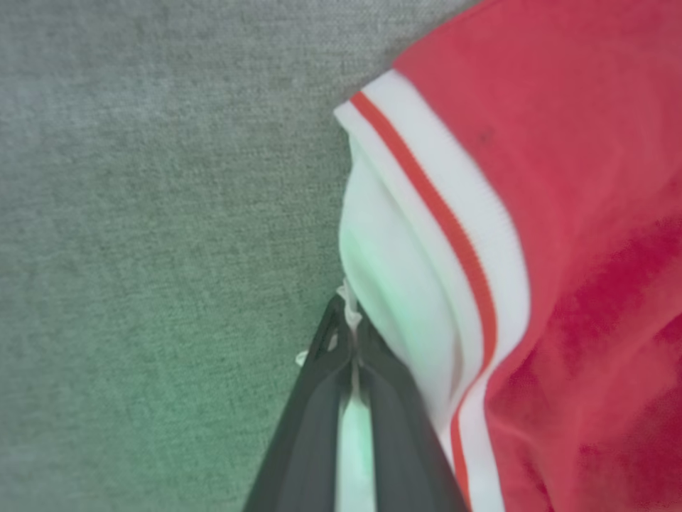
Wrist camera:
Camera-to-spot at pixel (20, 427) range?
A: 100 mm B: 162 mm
A

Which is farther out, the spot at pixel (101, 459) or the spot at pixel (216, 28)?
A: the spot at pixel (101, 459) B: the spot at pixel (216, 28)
A

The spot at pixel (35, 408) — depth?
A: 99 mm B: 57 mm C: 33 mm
A

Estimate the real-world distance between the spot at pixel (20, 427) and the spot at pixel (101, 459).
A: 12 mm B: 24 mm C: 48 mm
B

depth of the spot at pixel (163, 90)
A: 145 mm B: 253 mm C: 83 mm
C

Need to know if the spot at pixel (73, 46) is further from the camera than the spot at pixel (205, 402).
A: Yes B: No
B

